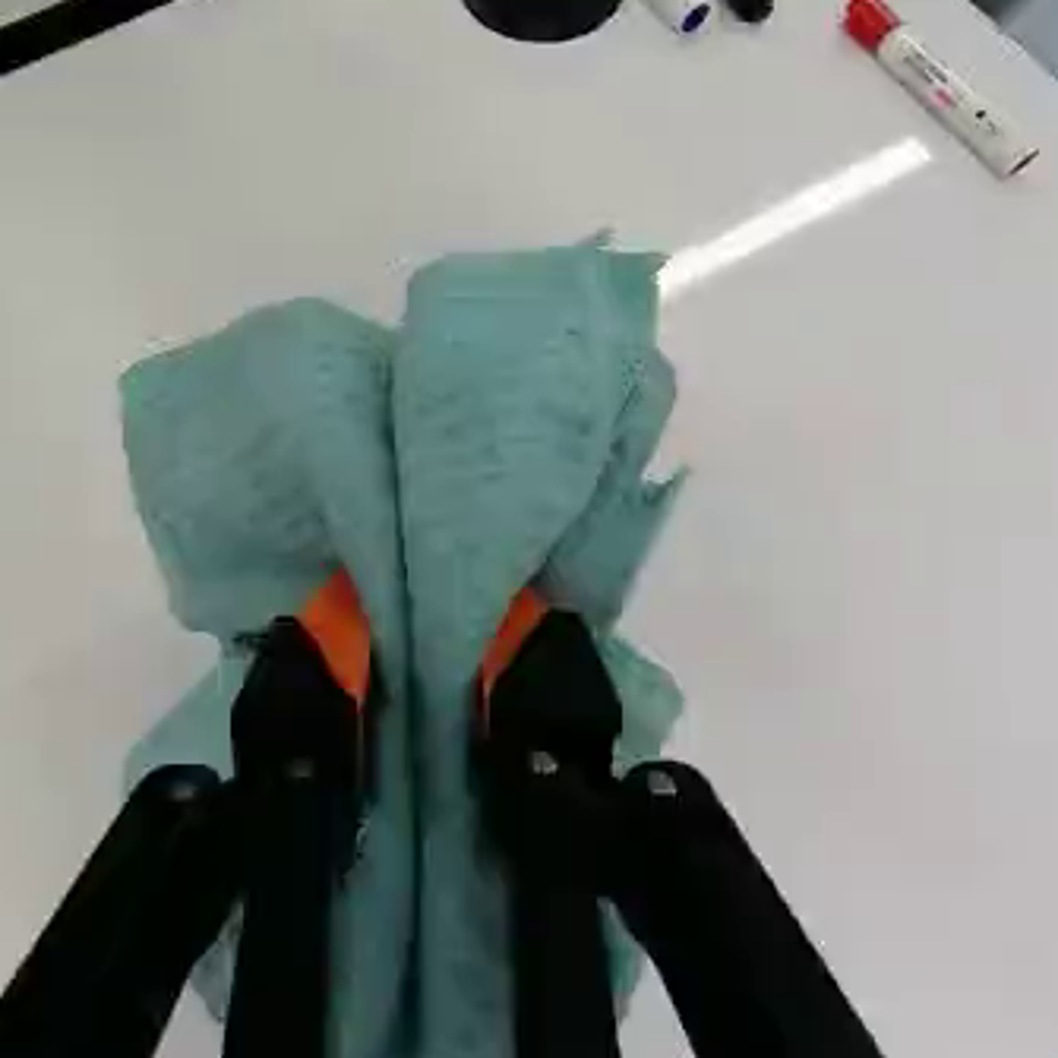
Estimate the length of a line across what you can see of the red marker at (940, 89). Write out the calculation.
Actual size: about 12.2 cm
Endpoints: (850, 2), (1022, 169)
Size in pixels = sqrt((1022 - 850)^2 + (169 - 2)^2) = 240 px
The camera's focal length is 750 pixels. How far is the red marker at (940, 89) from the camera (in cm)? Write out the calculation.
Depth = focal length * actual size / size in pixels = 750 * 12.2 / 240 = 38.1 cm
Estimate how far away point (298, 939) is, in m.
0.093
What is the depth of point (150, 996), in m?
0.105
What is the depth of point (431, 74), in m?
0.395
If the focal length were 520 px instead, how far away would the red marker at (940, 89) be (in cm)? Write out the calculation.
Depth = focal length * actual size / size in pixels = 520 * 12.2 / 240 = 26.4 cm
